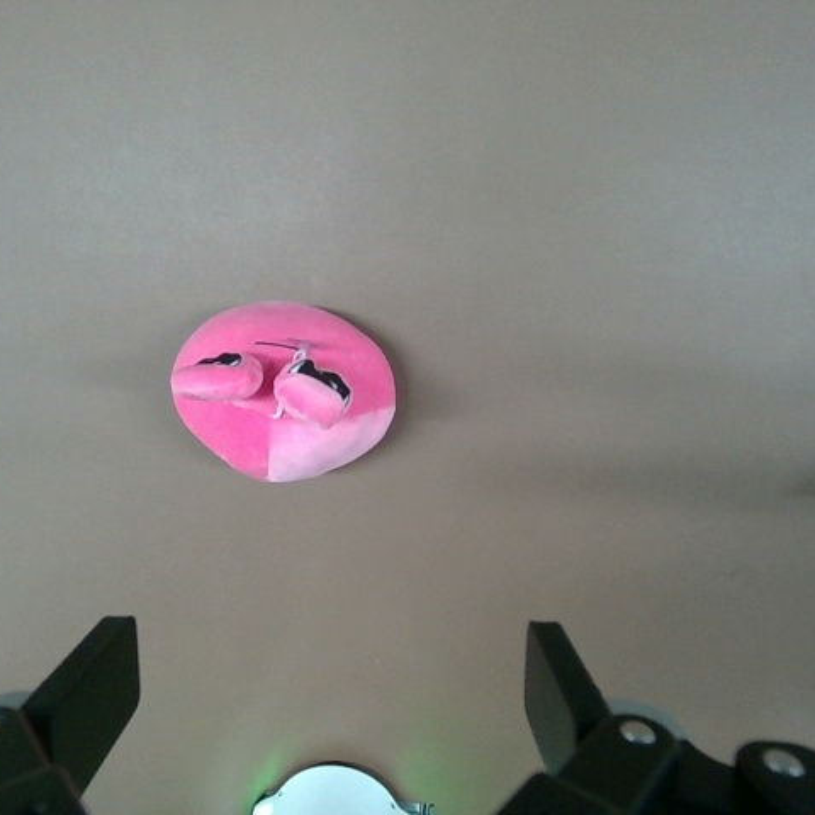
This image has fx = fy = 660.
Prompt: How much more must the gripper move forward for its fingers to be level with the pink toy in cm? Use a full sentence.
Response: The gripper's remaining advance to be level with the pink toy is 28.3cm.

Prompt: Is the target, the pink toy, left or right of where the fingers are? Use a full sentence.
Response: To center on the pink toy, the arm must translate left.

